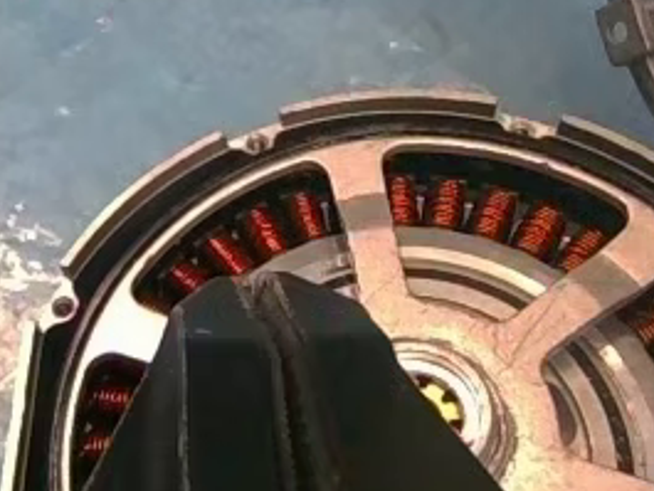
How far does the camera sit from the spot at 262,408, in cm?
around 7.3 cm
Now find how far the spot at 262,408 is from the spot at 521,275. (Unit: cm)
around 6.6 cm
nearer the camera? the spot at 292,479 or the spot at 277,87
the spot at 292,479
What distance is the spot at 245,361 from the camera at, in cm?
around 7.8 cm
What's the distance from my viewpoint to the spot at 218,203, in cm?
around 13.1 cm
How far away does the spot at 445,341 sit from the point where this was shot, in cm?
around 12.4 cm
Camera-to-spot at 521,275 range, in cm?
around 13.2 cm
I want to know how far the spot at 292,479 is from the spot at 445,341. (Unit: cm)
around 5.9 cm
